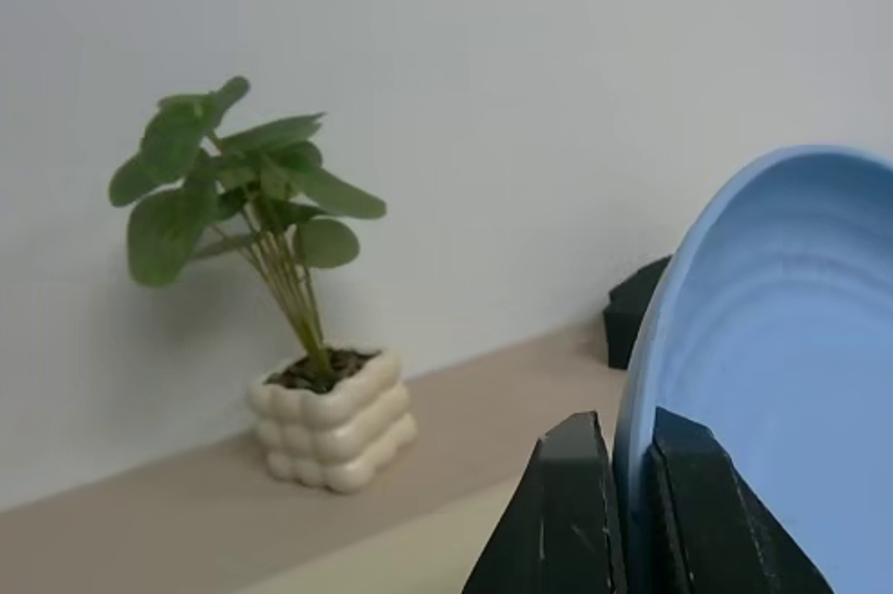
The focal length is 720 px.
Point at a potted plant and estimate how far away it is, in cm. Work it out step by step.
Location: (317, 413)
Opposite edges: (159, 102), (403, 444)
Apparent size = √((403 - 159)² + (444 - 102)²) = 420 px
Actual size ≈ 27.8 cm
Distance = focal length × actual size / apparent size = 720 × 27.8 / 420 = 47.7 cm
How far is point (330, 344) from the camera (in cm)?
61.1
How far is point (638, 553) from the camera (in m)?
0.078
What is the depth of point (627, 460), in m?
0.083
